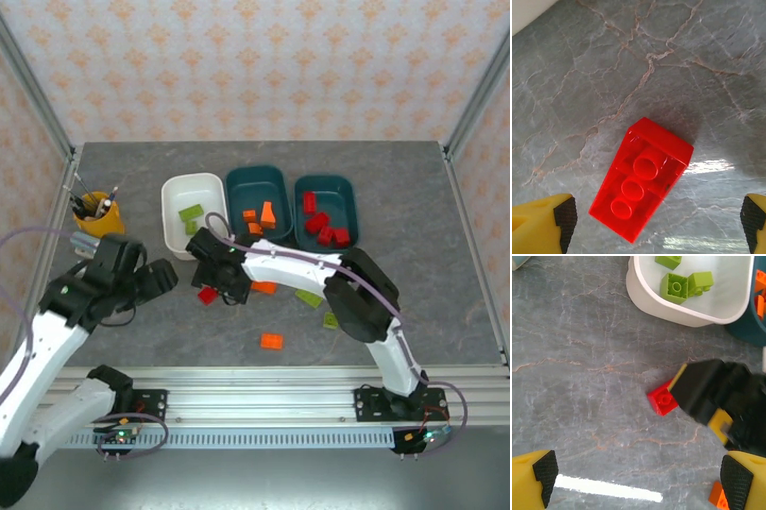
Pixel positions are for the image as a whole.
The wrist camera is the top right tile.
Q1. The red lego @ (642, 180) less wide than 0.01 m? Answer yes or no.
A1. No

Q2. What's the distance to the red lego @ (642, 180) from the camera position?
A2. 10.3 cm.

